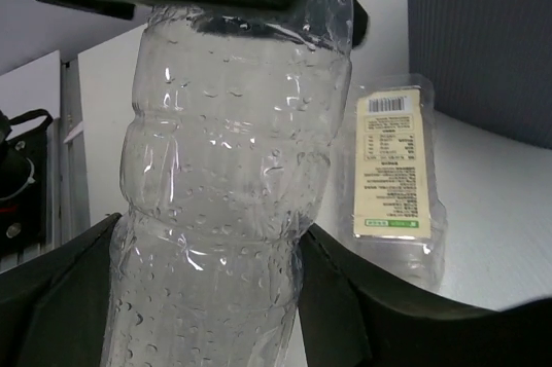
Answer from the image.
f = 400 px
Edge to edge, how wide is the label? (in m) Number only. 0.050
